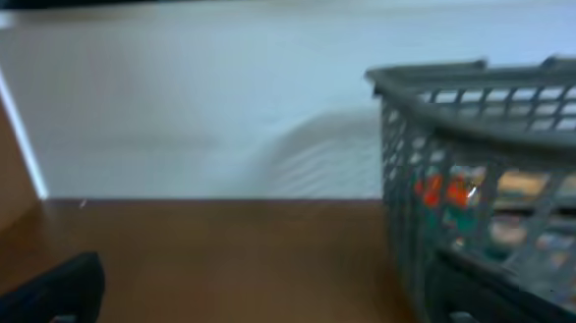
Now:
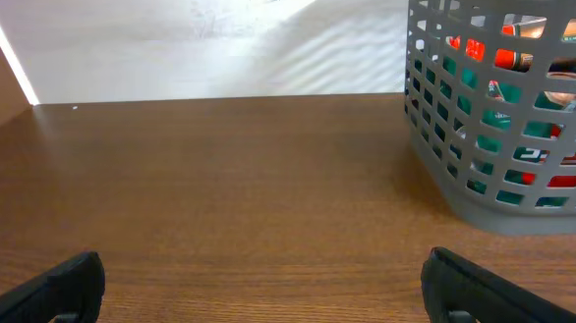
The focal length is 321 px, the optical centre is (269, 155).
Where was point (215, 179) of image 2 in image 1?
[213, 294]
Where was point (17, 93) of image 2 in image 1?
[29, 189]
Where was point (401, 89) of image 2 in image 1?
[384, 195]
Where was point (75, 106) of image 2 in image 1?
[83, 201]
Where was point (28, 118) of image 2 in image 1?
[36, 214]
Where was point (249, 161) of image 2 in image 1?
[244, 274]
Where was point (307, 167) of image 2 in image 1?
[298, 283]
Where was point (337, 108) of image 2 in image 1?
[326, 215]
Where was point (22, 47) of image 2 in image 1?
[40, 148]
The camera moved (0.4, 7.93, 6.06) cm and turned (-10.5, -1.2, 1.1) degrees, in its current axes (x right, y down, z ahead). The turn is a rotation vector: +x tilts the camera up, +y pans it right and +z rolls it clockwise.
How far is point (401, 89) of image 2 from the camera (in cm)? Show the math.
Match in image 1: (384, 195)
Lens distortion: small
With the camera's turn undone = (384, 195) rotated by (10.5, 1.2, -1.1) degrees = (391, 134)
Shift in y = 134 − 89 = 45 px
Pixels from centre = 134 − 155 = -21 px
Depth = (focal length × move down − pixels from centre × move ahead) ÷ shift = (321 × 7.93 − (-21) × 6.06) ÷ 45 = (2545.53 − (-127.26)) ÷ 45 = 2672.79 ÷ 45 = 59.4 cm
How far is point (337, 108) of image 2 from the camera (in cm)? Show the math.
Match in image 1: (326, 215)
Lens distortion: small
With the camera's turn undone = (326, 215) rotated by (10.5, 1.2, -1.1) degrees = (333, 154)
Shift in y = 154 − 108 = 46 px
Pixels from centre = 154 − 155 = -1 px
Depth = (focal length × move down − pixels from centre × move ahead) ÷ shift = (321 × 7.93 − (-1) × 6.06) ÷ 46 = (2545.53 − (-6.06)) ÷ 46 = 2551.59 ÷ 46 = 55.5 cm
